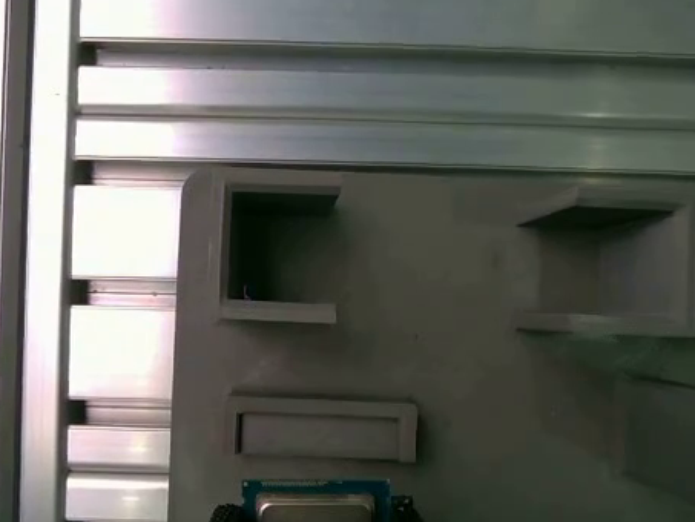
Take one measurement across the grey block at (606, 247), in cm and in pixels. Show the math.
Physical size ≈ 4.0 cm
Opposite edges: (604, 334), (608, 185)
Size in the image = √((608 − 604)² + (334 − 185)²) = 149 px
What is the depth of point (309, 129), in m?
0.203
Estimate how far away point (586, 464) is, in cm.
19.4
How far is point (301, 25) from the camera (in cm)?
20.3
